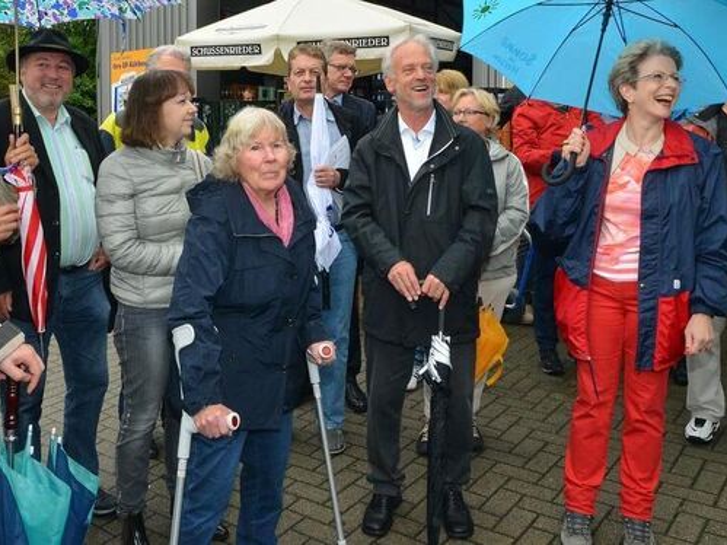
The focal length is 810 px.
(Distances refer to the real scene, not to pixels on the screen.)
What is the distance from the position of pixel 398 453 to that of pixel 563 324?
1.00 metres

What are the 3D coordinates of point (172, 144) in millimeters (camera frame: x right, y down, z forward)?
(-832, -555, 3497)

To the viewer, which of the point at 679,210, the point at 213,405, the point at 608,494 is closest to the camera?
the point at 213,405

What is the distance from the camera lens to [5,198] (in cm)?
333

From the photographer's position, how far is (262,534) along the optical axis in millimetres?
3128

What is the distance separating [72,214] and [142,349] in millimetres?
737

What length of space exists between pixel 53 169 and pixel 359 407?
104 inches

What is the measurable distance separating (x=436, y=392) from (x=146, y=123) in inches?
66.3

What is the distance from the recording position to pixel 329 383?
4598 mm

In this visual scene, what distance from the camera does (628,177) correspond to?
346 centimetres

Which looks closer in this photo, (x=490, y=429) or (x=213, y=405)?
(x=213, y=405)

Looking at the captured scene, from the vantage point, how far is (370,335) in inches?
150

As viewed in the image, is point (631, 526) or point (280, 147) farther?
point (631, 526)

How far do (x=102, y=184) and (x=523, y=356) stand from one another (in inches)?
173

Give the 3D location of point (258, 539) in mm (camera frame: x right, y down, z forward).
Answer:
(-409, 1041, 3133)

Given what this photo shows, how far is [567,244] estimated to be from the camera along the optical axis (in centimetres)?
368

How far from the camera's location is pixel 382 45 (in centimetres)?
802

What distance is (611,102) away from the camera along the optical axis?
12.5 ft

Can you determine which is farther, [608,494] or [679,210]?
[608,494]

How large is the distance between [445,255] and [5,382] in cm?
184

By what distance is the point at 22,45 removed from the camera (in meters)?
3.67

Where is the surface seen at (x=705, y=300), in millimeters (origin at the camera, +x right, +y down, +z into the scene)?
(1423, 118, 3396)

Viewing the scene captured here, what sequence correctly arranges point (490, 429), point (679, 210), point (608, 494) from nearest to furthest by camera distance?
point (679, 210)
point (608, 494)
point (490, 429)
